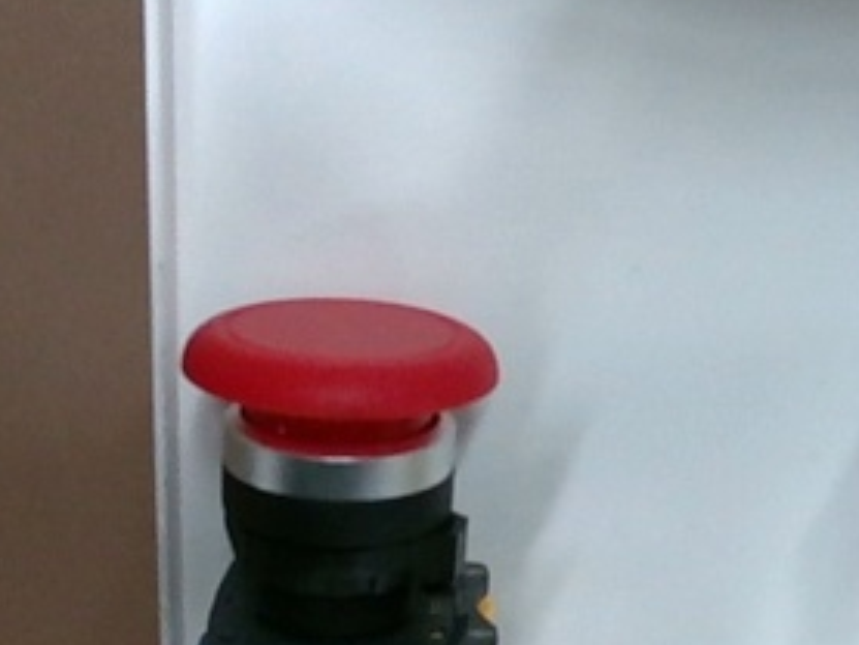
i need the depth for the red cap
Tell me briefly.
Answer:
The red cap lies at roughly 16.7 centimeters from the camera.
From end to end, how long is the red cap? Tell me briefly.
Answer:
The true length of the red cap, not its pixel size, is 4.5 centimeters.
